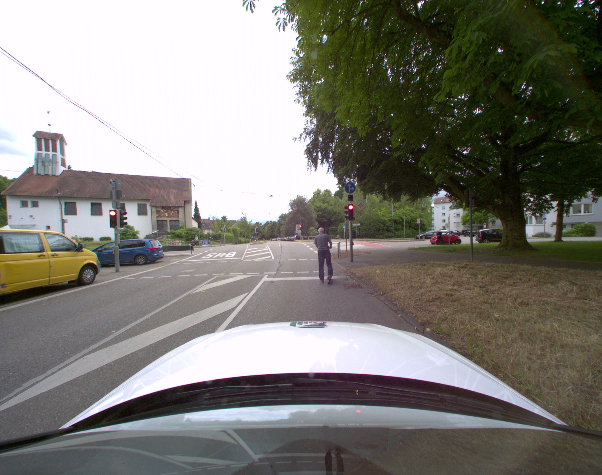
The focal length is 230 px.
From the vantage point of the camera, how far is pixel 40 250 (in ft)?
21.5

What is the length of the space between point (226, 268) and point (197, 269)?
1.48 metres

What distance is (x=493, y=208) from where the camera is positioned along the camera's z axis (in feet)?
40.3

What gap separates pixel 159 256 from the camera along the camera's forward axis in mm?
14501

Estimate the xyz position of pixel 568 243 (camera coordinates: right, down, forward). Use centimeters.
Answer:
(1766, 47, 1511)

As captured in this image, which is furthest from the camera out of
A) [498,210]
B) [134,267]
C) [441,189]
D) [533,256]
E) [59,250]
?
[441,189]

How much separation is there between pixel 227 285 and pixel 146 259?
393 inches

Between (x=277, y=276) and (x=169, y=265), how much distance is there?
8411 mm

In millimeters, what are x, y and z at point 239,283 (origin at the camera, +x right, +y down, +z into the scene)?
(-2147, 1522, 7319)

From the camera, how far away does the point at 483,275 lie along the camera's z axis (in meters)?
5.62

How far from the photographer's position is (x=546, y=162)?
11282 mm

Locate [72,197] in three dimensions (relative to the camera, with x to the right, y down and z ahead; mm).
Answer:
(-38355, -6202, 37093)

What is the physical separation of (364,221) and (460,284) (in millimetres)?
38023

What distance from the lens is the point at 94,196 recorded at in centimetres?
3868

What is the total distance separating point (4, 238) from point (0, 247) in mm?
230

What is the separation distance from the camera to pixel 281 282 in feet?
24.5

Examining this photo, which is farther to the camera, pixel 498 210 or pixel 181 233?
pixel 181 233

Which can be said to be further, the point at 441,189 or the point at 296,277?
the point at 441,189

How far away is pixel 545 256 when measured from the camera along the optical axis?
30.5 ft

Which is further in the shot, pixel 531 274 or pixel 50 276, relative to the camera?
pixel 50 276

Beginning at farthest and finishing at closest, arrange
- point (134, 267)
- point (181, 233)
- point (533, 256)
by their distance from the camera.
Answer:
point (181, 233) → point (134, 267) → point (533, 256)

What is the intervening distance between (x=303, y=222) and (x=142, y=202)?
31531 millimetres

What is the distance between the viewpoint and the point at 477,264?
24.9ft
